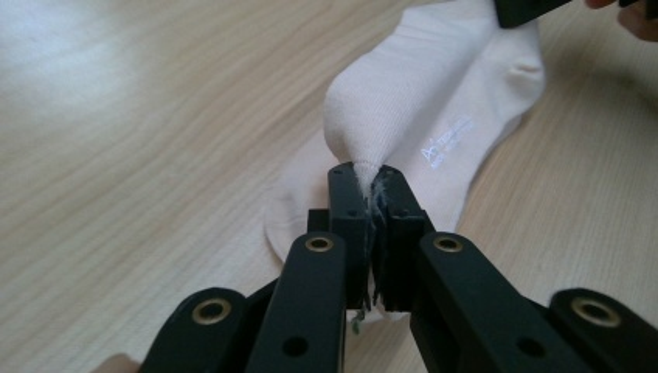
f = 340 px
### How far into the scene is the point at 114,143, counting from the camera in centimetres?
15.7

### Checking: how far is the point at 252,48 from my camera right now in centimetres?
20.4

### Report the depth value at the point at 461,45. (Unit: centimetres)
16.6

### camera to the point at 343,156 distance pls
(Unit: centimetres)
12.0

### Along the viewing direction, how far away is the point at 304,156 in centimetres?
16.8

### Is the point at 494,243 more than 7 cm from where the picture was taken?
Yes.

